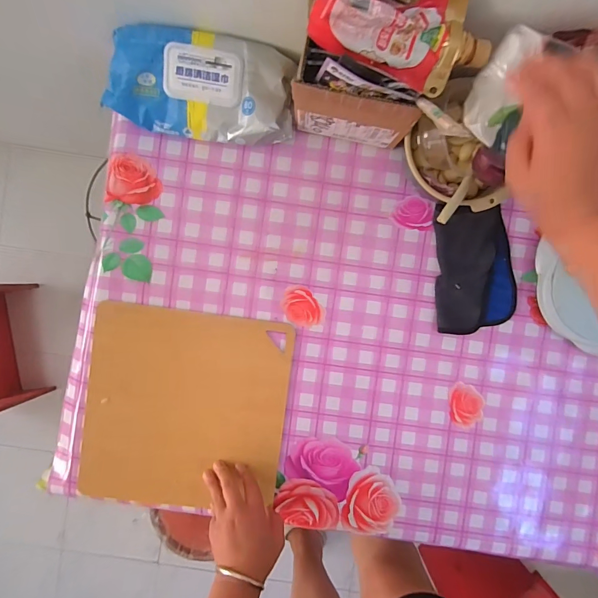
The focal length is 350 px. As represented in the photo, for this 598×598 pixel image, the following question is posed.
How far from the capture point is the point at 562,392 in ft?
1.772

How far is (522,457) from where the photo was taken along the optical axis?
548mm

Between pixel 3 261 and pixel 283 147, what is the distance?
1.030 m

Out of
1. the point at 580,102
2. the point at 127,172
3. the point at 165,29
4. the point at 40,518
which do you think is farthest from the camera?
the point at 40,518

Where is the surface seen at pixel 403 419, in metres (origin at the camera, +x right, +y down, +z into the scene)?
(0.160, 0.184, 0.538)

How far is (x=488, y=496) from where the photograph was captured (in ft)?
1.800

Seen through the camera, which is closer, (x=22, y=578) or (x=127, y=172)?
(x=127, y=172)

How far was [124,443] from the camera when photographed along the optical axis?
0.532 metres

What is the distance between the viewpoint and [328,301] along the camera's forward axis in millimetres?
525

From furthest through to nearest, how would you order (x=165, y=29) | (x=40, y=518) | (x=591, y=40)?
(x=40, y=518) > (x=165, y=29) > (x=591, y=40)

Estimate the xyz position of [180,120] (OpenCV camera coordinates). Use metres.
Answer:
(-0.163, -0.246, 0.484)

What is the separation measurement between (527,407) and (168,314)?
1.849ft

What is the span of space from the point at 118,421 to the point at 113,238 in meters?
0.275

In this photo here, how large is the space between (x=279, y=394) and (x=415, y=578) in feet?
1.444

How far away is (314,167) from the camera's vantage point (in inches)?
20.35

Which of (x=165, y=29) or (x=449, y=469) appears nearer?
(x=165, y=29)

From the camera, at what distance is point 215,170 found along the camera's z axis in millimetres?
517

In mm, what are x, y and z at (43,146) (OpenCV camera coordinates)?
(-951, -570, 1312)

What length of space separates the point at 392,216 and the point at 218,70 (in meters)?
0.305

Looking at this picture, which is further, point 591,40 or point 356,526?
point 356,526

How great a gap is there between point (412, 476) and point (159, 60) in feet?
2.241

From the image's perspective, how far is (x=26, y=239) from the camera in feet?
3.764

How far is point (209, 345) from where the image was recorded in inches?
20.75
